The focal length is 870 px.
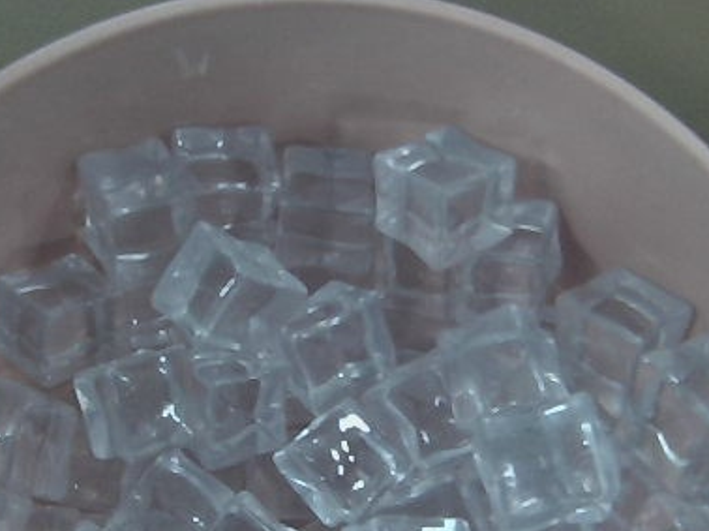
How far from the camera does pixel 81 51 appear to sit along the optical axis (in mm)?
158

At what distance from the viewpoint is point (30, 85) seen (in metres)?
0.157

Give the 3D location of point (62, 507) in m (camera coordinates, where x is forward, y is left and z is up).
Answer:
(0.186, 0.064, -0.053)

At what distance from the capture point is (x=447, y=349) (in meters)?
0.194

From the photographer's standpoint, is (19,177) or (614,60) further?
(614,60)

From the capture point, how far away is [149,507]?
0.188 metres

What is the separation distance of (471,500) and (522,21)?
0.159 metres

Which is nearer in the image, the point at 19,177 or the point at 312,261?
the point at 19,177

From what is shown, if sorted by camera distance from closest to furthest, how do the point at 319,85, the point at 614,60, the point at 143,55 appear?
the point at 143,55 < the point at 319,85 < the point at 614,60

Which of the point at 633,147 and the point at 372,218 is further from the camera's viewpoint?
the point at 372,218

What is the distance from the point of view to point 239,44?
0.564 ft

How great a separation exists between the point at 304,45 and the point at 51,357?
0.279ft

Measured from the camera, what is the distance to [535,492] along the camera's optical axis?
0.177 meters

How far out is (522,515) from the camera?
0.176m

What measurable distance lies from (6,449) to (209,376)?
0.045 m

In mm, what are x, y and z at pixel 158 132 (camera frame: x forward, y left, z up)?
(189, 42, 29)

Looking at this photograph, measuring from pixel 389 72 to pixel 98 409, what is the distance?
95 mm

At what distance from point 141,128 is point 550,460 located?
0.360ft

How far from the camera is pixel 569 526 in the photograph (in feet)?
0.588

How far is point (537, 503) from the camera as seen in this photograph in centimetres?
17.6

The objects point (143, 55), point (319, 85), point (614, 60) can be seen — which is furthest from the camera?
point (614, 60)

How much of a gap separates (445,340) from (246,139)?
0.063m

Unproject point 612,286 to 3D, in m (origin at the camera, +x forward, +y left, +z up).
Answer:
(0.195, -0.056, -0.005)
